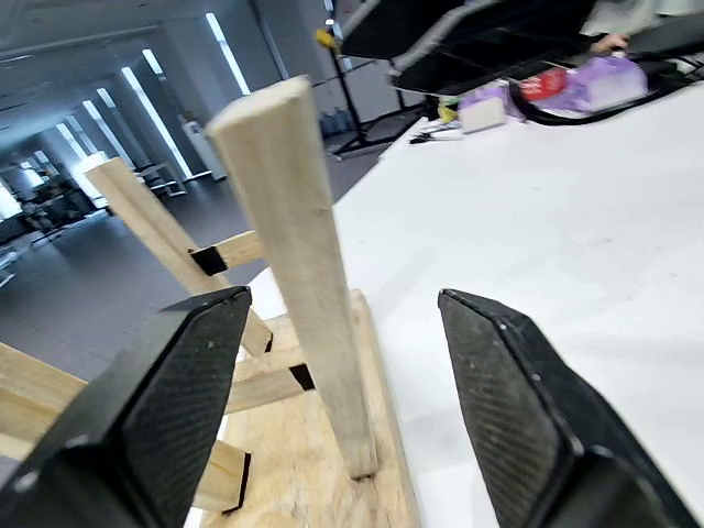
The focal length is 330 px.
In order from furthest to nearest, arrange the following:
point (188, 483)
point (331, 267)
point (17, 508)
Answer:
point (331, 267)
point (188, 483)
point (17, 508)

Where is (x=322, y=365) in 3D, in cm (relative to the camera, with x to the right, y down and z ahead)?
(-1.0, 3.1, 12.0)

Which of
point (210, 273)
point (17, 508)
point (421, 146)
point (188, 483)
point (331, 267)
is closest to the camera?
point (17, 508)

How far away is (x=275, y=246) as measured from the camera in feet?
0.28

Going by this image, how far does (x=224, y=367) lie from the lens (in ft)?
0.28

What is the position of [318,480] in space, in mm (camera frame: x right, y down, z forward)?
(-21, 126, 211)

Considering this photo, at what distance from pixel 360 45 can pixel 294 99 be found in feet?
0.46

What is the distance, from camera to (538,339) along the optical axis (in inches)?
2.58

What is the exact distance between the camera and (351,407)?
0.14m

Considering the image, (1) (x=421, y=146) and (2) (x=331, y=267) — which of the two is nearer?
(2) (x=331, y=267)

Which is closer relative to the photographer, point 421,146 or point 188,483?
point 188,483

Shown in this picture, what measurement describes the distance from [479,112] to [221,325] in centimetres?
86.8

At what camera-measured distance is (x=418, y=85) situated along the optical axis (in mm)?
137

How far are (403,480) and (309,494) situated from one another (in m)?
0.06

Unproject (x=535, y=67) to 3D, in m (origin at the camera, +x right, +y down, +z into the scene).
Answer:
(0.080, -0.094, 0.146)

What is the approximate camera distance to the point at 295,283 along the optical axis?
0.10 meters

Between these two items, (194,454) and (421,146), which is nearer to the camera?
(194,454)

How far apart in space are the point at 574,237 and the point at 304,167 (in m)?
0.38

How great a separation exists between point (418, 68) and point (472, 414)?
0.421 ft

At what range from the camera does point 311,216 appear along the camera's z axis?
8.1 cm

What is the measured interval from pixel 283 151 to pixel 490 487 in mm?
84

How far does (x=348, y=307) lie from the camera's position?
0.344ft

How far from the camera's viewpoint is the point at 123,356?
0.196 feet
